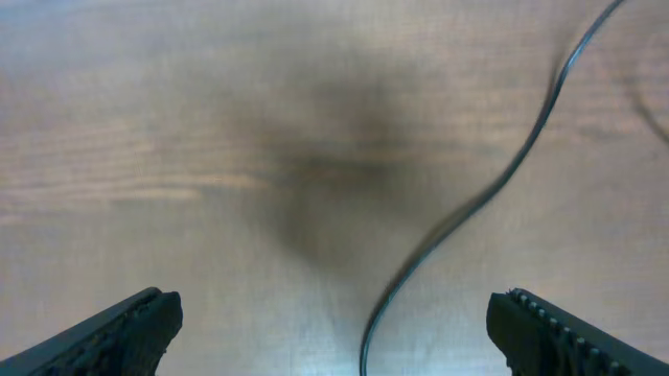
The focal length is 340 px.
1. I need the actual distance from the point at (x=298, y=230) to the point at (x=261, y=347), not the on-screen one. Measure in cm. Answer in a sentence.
My estimate is 8.7 centimetres.
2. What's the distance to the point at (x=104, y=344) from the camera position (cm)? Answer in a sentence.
The camera is 6.5 centimetres from the point at (x=104, y=344).
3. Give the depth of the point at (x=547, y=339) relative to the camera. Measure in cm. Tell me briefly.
Depth: 7.1 centimetres.
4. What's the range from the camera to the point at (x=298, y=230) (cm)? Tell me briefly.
About 26.1 centimetres from the camera.
